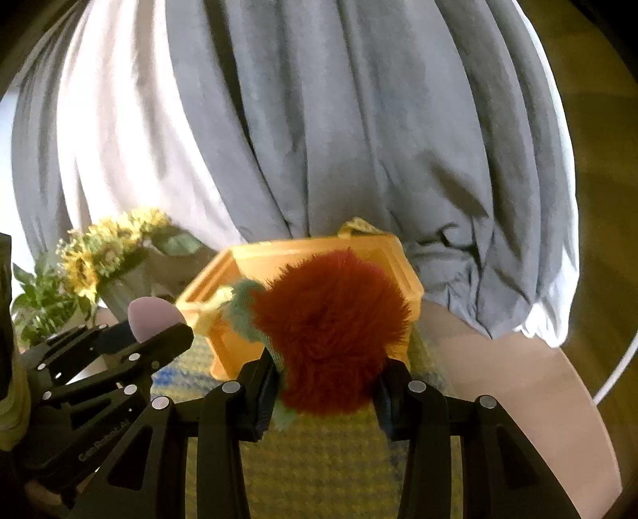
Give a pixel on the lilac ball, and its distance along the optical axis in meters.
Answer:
[152,313], 0.127 meters

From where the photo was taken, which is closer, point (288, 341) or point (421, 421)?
point (421, 421)

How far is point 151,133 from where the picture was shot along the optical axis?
0.357m

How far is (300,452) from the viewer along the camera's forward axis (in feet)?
0.732

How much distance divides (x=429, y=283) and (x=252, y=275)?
12.97 inches

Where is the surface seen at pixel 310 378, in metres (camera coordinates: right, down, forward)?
(-0.004, 0.038, 0.085)

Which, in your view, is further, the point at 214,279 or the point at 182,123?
the point at 182,123

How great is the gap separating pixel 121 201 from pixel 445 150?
2.136 ft

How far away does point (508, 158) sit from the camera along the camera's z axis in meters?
0.229

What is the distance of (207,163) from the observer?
1.302 feet

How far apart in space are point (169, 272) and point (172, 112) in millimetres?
388

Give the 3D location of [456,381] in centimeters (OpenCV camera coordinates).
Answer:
(18.7, 14.9, 28.3)

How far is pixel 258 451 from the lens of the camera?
223 mm

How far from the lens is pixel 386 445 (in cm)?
22.0

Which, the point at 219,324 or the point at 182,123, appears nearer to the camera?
the point at 219,324

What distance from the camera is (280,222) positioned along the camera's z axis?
0.450 m

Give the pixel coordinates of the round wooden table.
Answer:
[518,399]

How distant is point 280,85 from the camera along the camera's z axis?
32.1 centimetres

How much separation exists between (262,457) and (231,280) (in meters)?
0.276
